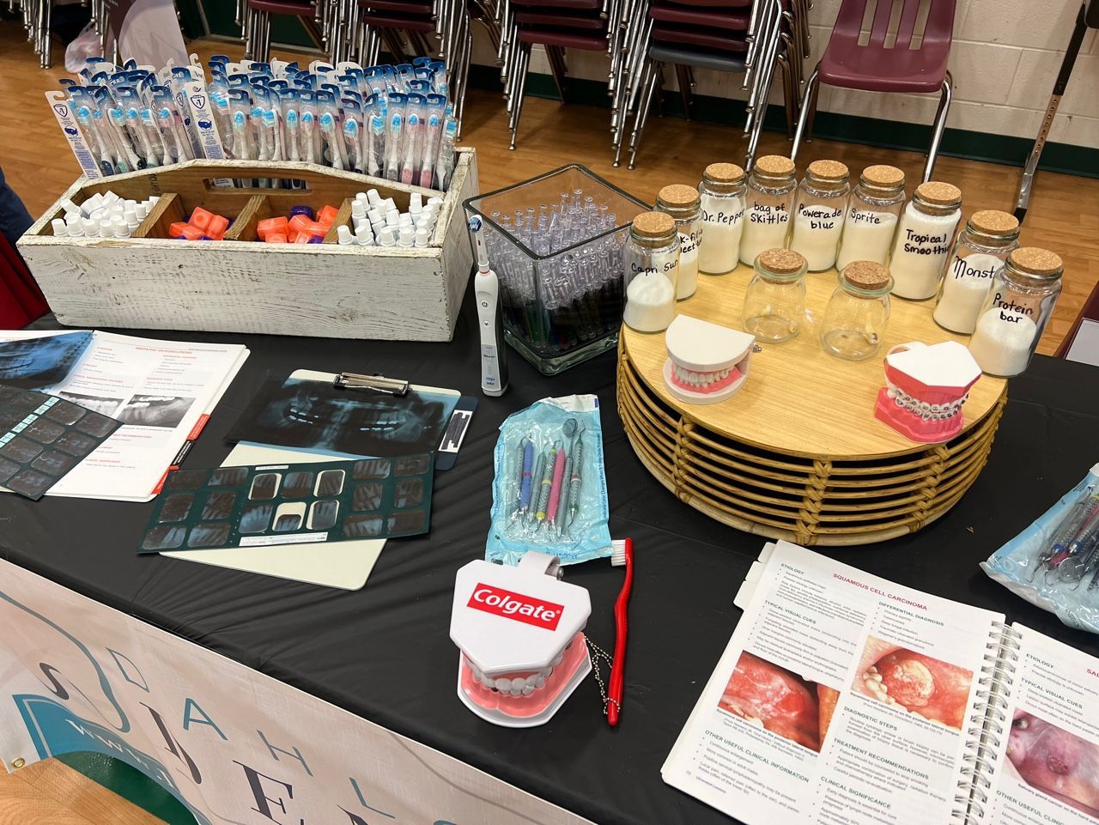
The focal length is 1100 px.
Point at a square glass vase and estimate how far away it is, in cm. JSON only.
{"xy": [558, 263], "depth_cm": 104.5}
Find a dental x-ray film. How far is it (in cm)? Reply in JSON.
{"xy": [291, 503], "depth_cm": 99.7}
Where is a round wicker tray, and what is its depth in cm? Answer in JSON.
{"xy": [799, 431], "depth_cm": 89.8}
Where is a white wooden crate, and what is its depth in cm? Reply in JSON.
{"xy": [256, 267], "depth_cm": 113.9}
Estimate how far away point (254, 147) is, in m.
1.248
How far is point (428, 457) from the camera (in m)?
1.022
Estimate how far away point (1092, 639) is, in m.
0.872
